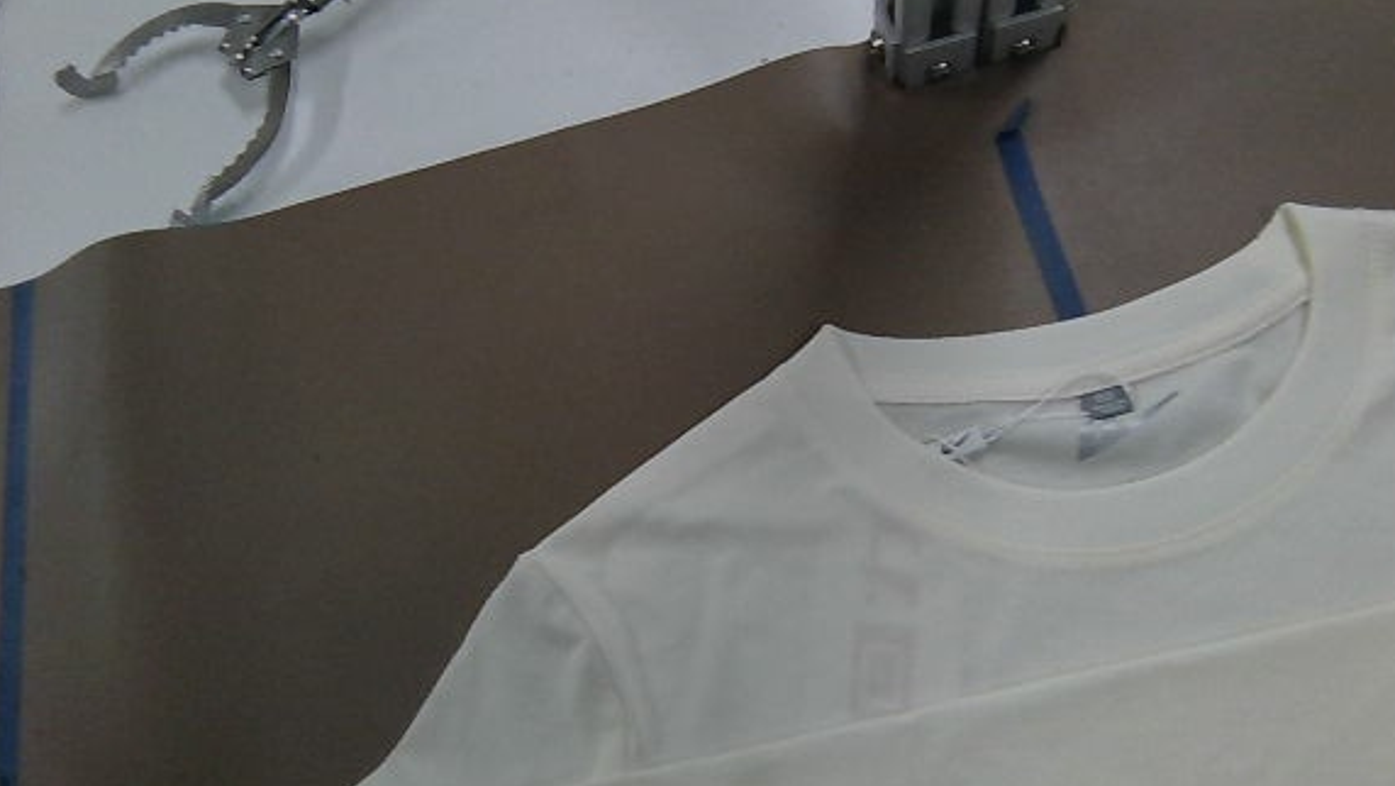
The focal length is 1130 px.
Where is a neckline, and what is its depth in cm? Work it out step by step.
Position in the image: (1310, 259)
Edges: (849, 478), (1366, 343)
Apparent size = sqrt((1366 - 849)^2 + (478 - 343)^2) = 534 px
Real size: about 17.7 cm
Depth = focal length * real size / apparent size = 1130 * 17.7 / 534 = 37.5 cm
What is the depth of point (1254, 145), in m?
0.410
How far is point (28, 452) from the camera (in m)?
0.438
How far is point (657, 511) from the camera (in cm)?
38.9
